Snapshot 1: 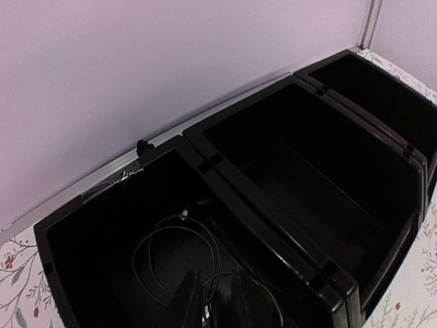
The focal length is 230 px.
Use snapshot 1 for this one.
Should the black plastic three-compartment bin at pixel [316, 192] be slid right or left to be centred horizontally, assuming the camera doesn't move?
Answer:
Left.
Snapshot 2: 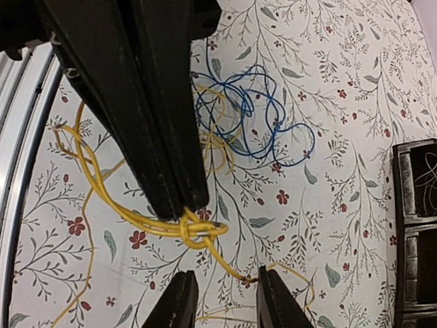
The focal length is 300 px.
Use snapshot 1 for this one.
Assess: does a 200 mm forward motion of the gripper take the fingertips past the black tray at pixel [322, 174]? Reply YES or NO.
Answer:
YES.
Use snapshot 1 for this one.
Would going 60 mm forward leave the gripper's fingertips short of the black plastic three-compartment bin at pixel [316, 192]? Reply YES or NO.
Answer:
YES.
